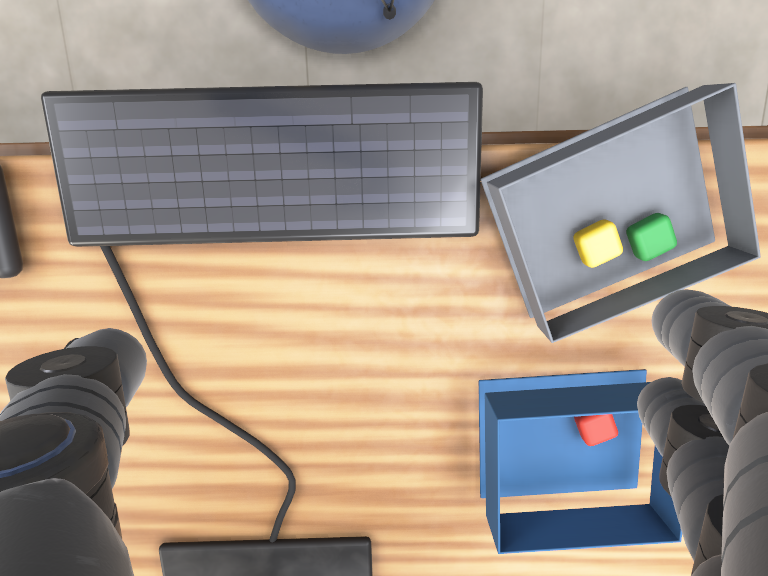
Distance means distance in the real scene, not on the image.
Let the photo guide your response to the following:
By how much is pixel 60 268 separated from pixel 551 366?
0.625 meters

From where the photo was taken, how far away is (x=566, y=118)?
48.83 inches

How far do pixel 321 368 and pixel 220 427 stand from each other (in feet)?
0.528

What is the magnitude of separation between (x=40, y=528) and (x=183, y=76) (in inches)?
53.30

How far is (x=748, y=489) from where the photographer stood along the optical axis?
64 millimetres

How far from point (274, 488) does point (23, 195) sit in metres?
0.482

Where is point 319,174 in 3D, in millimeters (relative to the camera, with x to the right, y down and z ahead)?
(-72, -127, 527)

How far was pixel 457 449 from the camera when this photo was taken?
64.1 cm

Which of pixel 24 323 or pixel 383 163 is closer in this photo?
pixel 383 163

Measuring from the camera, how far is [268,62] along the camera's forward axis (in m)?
1.196

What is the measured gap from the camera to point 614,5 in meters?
1.176

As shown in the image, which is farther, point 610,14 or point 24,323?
point 610,14

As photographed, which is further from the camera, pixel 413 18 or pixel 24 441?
pixel 413 18

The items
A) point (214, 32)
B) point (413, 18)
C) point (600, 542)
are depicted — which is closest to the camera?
point (600, 542)

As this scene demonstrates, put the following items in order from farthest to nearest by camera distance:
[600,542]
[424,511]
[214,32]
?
[214,32] > [424,511] > [600,542]

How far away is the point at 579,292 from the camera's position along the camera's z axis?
0.583 meters

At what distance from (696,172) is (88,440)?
0.633 metres

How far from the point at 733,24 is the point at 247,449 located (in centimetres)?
149.6

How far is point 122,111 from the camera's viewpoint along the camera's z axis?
0.507 metres

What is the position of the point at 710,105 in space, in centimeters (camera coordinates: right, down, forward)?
(33.5, -18.7, 48.2)

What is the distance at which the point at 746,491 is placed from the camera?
64 millimetres

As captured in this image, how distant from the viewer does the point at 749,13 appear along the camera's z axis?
1185mm

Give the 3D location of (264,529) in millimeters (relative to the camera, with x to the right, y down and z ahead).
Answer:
(-170, 343, 668)
